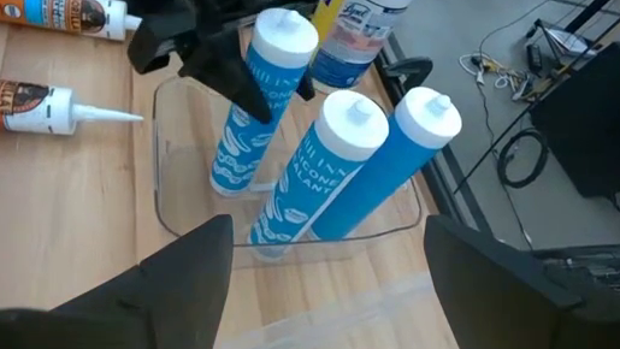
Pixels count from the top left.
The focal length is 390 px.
Q: From where this photo was taken, how far away is the surface at [564, 84]? Roughly is fine.
A: 2.2 metres
Q: Compare the surface at [34, 267] with the surface at [562, 179]: which one is closer to the camera?
A: the surface at [34, 267]
Q: does the surface at [453, 13] exceed 4 metres in distance from the camera
A: no
